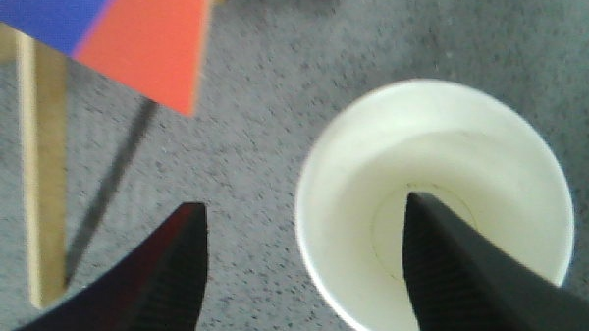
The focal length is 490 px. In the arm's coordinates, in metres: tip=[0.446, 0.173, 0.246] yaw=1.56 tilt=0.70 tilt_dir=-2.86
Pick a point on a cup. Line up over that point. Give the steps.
Cup: pixel (439, 137)
Where the gripper would land: (342, 239)
Error right in the picture ≈ 0.039 m
Error up in the picture ≈ 0.039 m
Picture right, in the arm's axes = (cos(yaw), sin(yaw)) = (cos(1.56), sin(1.56)) = (0.011, 1.000)
Picture up, in the arm's axes = (-sin(yaw), cos(yaw)) = (-1.000, 0.011)
Move = error right * picture right + error up * picture up = 0.039 * (0.011, 1.000) + 0.039 * (-1.000, 0.011) = (-0.039, 0.039) m
Goal = tip + move = (0.446, 0.173) + (-0.039, 0.039) = (0.407, 0.212) m
Distance to move = sqrt((-0.039)^2 + 0.039^2) = 0.055 m
Already lined up (within 0.02 m)? 0.055 >= 0.02, so no
